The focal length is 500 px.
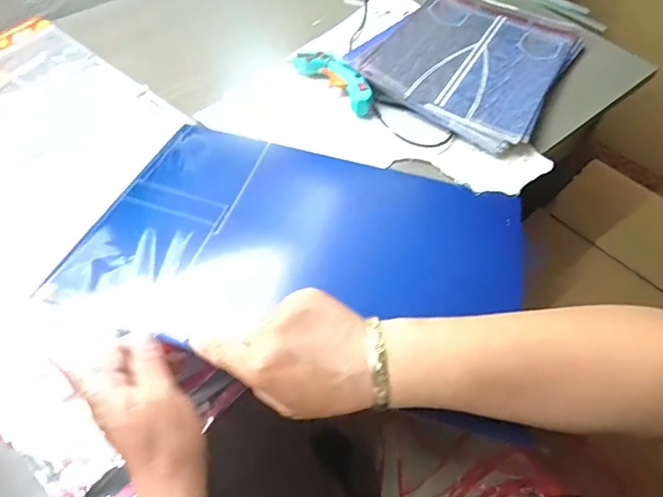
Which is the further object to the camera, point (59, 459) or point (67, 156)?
point (67, 156)

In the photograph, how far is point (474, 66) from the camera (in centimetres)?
63.6

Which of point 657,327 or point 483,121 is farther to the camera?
point 483,121

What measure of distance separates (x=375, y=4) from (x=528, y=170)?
37.0 cm

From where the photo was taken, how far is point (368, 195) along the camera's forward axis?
0.543 m

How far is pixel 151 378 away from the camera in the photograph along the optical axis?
13.33 inches

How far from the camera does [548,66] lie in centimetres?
66.8

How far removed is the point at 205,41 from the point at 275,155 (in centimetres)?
38.6

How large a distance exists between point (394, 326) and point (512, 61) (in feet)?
1.625

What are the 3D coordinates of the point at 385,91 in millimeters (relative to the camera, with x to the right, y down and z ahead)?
(65, -190, 602)

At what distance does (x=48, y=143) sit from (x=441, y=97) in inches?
18.87

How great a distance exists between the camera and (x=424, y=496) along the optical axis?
56.6 centimetres

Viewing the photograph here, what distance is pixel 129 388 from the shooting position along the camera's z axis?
33.3 centimetres

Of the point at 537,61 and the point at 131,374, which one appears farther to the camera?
the point at 537,61

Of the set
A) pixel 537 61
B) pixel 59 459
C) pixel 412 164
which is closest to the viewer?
pixel 59 459

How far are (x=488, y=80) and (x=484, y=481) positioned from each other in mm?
474

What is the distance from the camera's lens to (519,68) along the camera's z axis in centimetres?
66.5

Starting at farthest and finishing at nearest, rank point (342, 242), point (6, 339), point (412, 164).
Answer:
point (412, 164)
point (342, 242)
point (6, 339)

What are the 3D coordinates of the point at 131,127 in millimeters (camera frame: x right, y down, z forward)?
(-244, -148, 610)

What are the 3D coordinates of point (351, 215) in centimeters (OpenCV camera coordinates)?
(2.1, -3.5, 53.4)

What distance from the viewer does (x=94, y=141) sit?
23.80 inches

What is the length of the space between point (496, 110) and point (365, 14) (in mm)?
277

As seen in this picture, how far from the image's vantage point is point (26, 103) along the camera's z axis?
0.630m
